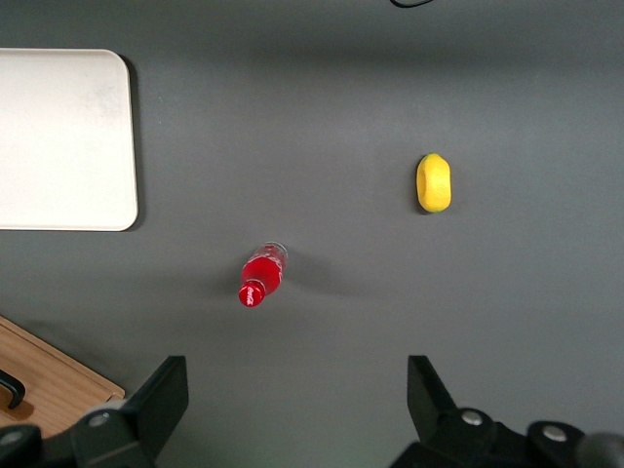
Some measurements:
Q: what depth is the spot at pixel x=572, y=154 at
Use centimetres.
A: Depth: 57.5 cm.
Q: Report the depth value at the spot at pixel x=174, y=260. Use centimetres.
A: That's 60.8 cm.
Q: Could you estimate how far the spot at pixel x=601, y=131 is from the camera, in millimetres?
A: Depth: 569 mm.
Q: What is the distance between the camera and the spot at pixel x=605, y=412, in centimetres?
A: Approximately 64.8 cm.
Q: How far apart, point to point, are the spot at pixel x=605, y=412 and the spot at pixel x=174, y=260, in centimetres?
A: The distance is about 78.3 cm.
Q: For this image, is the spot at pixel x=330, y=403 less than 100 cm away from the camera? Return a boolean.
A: true
